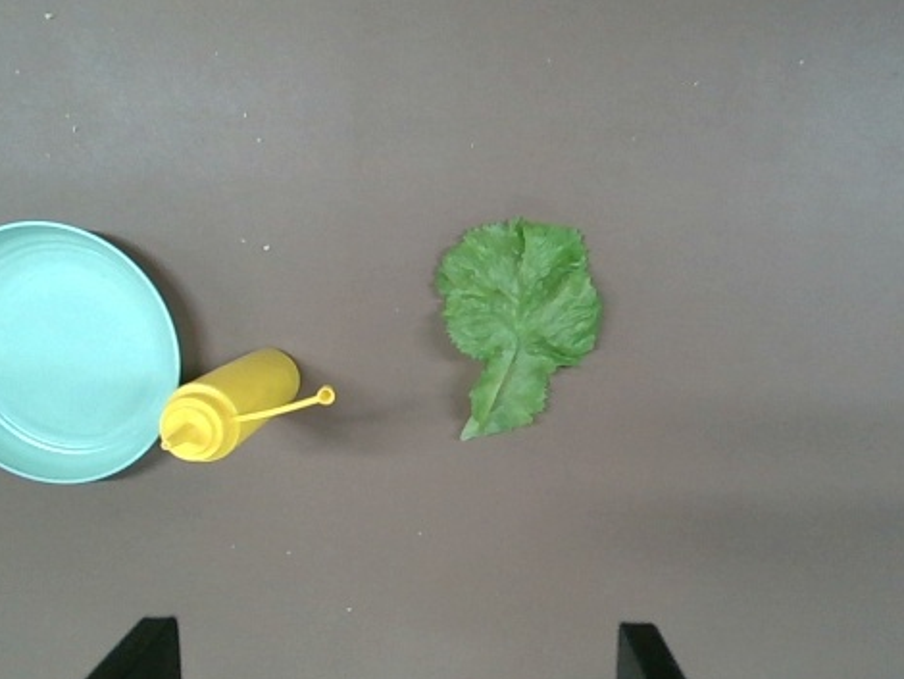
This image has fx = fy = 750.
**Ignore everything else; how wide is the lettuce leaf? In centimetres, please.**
11 centimetres

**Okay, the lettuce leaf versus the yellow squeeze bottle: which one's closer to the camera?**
The yellow squeeze bottle

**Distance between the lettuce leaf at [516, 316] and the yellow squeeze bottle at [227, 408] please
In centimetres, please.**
21 centimetres

